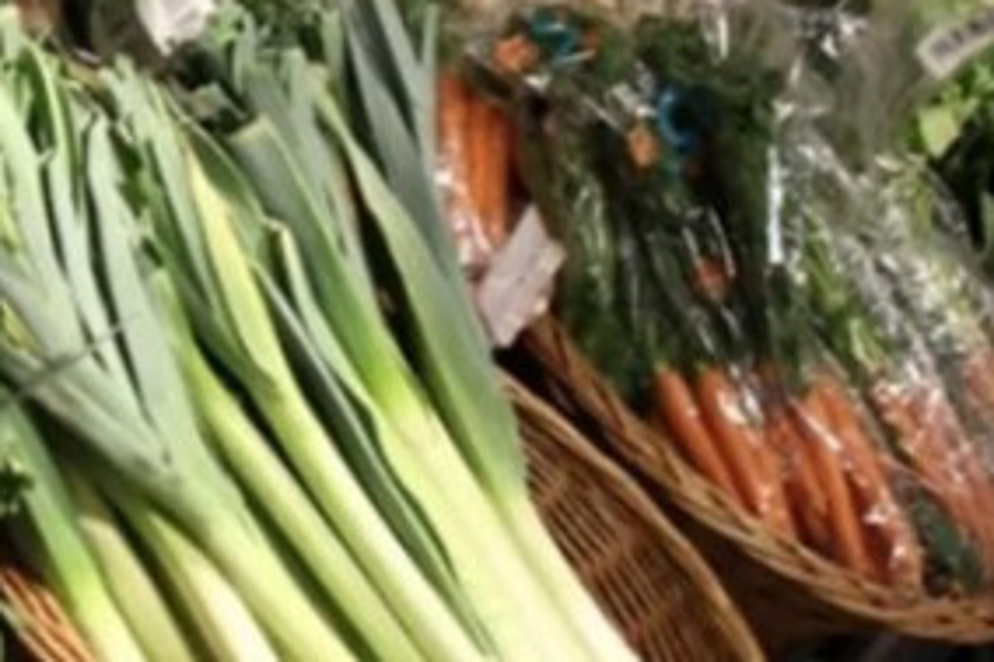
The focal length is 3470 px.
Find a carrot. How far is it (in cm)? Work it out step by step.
Position in the image: (869, 485)
Edges: (824, 380), (911, 583)
Span in pixels = sqrt((911 - 824)^2 + (583 - 380)^2) = 221 px
Actual span ≈ 16.3 cm
Distance from the camera = focal length * actual span / span in pixels = 3470 * 16.3 / 221 = 255.9 cm
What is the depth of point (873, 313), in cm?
269.7
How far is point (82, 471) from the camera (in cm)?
208.9
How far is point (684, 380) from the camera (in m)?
2.544
